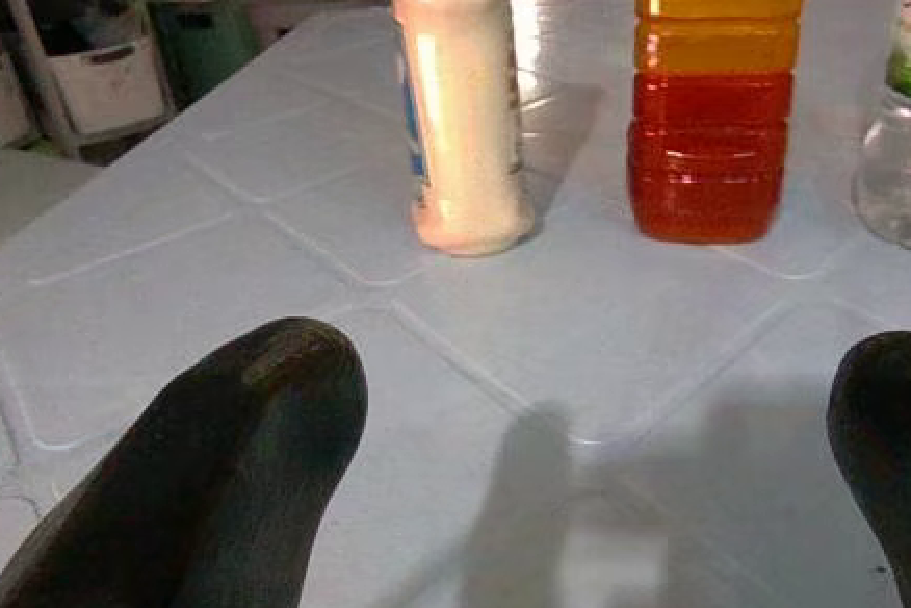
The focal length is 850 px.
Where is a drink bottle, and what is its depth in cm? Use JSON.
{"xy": [724, 23], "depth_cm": 26.3}
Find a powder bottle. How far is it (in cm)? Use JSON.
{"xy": [452, 44], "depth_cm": 26.1}
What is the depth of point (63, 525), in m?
0.064
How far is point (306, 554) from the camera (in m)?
0.088
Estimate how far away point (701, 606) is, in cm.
16.6
